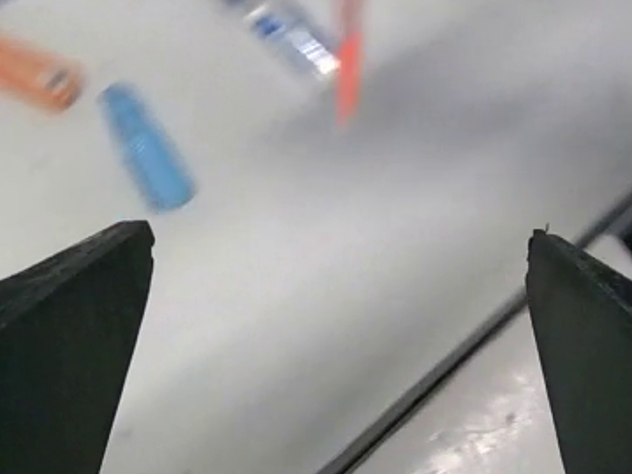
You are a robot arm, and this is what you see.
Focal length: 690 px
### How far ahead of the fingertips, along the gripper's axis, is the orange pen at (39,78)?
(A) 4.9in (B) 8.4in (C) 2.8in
B

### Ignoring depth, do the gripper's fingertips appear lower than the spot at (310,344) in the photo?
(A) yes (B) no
B

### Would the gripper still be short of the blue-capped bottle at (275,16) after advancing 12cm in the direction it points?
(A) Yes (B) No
A

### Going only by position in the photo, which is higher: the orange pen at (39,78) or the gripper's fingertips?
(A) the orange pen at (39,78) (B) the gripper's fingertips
A

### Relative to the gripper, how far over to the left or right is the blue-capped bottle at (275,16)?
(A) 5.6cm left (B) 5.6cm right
A

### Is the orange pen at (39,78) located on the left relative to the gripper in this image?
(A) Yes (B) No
A

